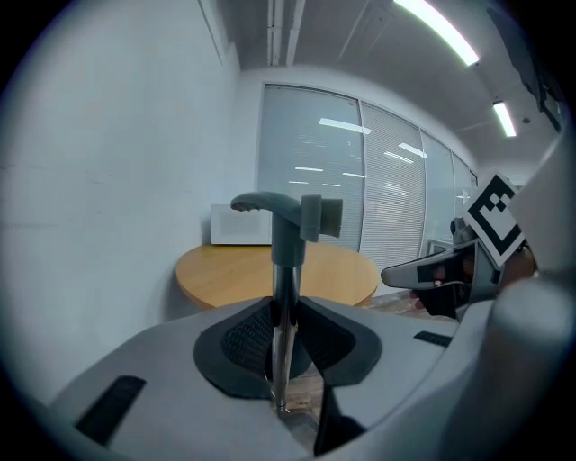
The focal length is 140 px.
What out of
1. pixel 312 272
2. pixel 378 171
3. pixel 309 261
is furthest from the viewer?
pixel 378 171

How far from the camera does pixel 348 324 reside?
0.06 meters

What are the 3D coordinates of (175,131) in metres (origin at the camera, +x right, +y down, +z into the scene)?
(-0.486, -0.448, 0.419)

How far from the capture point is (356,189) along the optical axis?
1236 mm

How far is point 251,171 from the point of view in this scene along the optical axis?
1123 mm

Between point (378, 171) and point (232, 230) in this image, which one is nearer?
point (232, 230)

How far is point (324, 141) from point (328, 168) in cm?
28.5

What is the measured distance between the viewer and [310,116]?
43.83 inches

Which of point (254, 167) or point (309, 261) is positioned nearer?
point (309, 261)

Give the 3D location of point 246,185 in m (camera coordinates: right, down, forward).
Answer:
(-0.344, -0.419, 1.132)

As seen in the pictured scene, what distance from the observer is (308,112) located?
43.53 inches

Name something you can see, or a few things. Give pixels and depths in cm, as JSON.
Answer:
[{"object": "long-handled dustpan", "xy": [285, 270], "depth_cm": 8.2}]

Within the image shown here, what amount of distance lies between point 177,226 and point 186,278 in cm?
31.1

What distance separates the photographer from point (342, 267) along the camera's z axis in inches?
21.31

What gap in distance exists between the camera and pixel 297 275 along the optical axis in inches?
3.30

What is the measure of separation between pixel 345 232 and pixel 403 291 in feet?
4.41

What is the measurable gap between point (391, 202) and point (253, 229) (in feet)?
4.88

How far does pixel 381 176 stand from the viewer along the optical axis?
3.997 ft
